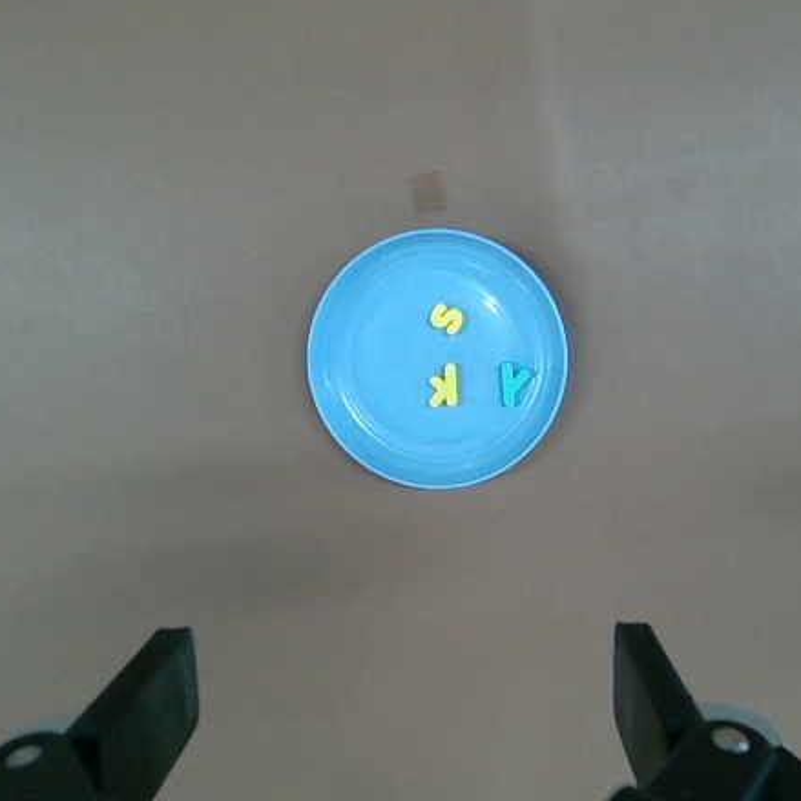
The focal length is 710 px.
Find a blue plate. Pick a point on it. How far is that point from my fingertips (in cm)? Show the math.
Where the fingertips would meet: at (408, 638), depth ≈ 16.4 cm
Blue plate: at (429, 300), depth ≈ 55.2 cm
Ahead = object depth - fingertip depth = 55.2 - 16.4 = 38.8 cm
Right of the fingertips ≈ -0.8 cm
Down from the fingertips ≈ -11.7 cm
Total distance = √(ahead² + right² + down²) = √(38.8² + (-0.8)² + (-11.7)²) = 40.5 cm
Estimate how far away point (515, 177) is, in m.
0.55
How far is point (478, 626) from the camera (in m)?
0.58
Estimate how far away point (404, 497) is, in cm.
57.1
